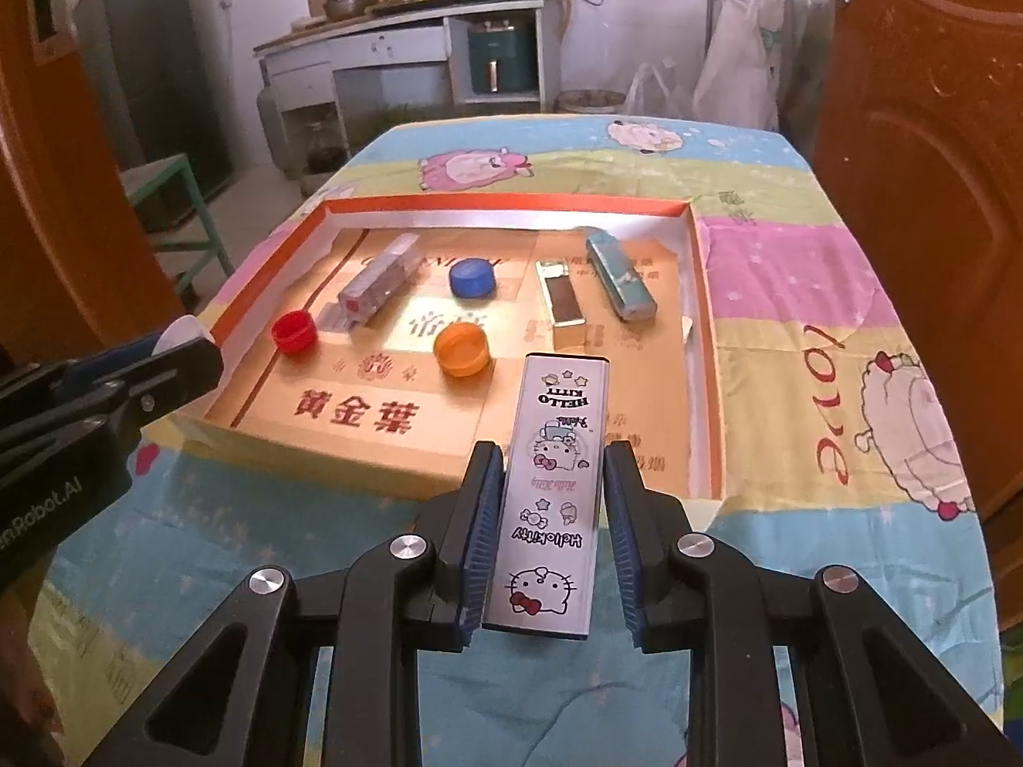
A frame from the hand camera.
Is the orange cap located at (459, 348) too wide to fit between gripper fingers opened all the way to 10 millimeters? -> yes
Which is it for the orange cap located at (459, 348) to reach the slim white case located at (541, 588): farther from the camera, or closer to it? -> closer
As the frame is displayed, does the orange cap located at (459, 348) sit down or up from the slim white case located at (541, 588)? -> up
